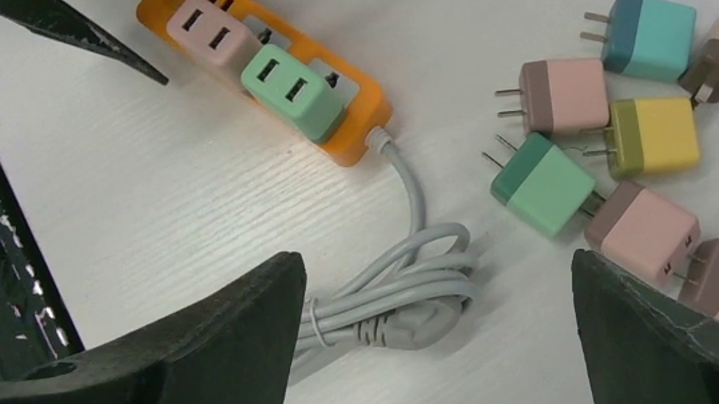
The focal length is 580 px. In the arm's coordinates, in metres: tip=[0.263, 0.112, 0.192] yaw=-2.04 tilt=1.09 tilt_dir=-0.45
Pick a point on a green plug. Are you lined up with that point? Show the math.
Green plug: at (292, 90)
Spot straight below the gripper: (449, 287)
Offset right in the image ≈ -0.074 m
Offset up in the image ≈ 0.091 m
Image right, in the arm's axes = (cos(yaw), sin(yaw)) = (cos(-2.04), sin(-2.04)) = (-0.452, -0.892)
Image up, in the arm's axes = (-sin(yaw), cos(yaw)) = (0.892, -0.452)
Move = offset right × image right + offset up × image up = -0.074 × (-0.452, -0.892) + 0.091 × (0.892, -0.452) = (0.115, 0.025) m
Goal = tip + move = (0.263, 0.112) + (0.115, 0.025) = (0.378, 0.137) m
Distance to move = √(0.115² + 0.025²) = 0.118 m
Lined up (within 0.02 m)? 0.118 ≥ 0.02, so no
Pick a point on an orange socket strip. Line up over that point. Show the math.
Orange socket strip: at (370, 110)
Spot straight below the gripper: (449, 287)
Offset right in the image ≈ -0.043 m
Offset up in the image ≈ 0.095 m
Image right, in the arm's axes = (cos(yaw), sin(yaw)) = (cos(-2.04), sin(-2.04)) = (-0.452, -0.892)
Image up, in the arm's axes = (-sin(yaw), cos(yaw)) = (0.892, -0.452)
Move = offset right × image right + offset up × image up = -0.043 × (-0.452, -0.892) + 0.095 × (0.892, -0.452) = (0.104, -0.005) m
Goal = tip + move = (0.263, 0.112) + (0.104, -0.005) = (0.367, 0.107) m
Distance to move = √(0.104² + (-0.005)²) = 0.104 m
Already lined up (within 0.02 m)? 0.104 ≥ 0.02, so no
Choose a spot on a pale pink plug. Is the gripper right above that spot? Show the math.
Pale pink plug: at (642, 230)
Spot straight below the gripper: (449, 287)
Offset right in the image ≈ 0.100 m
Offset up in the image ≈ 0.028 m
Image right, in the arm's axes = (cos(yaw), sin(yaw)) = (cos(-2.04), sin(-2.04)) = (-0.452, -0.892)
Image up, in the arm's axes = (-sin(yaw), cos(yaw)) = (0.892, -0.452)
Move = offset right × image right + offset up × image up = 0.100 × (-0.452, -0.892) + 0.028 × (0.892, -0.452) = (-0.020, -0.102) m
Goal = tip + move = (0.263, 0.112) + (-0.020, -0.102) = (0.243, 0.010) m
Distance to move = √((-0.020)² + (-0.102)²) = 0.104 m
Lined up (within 0.02 m)? 0.104 ≥ 0.02, so no
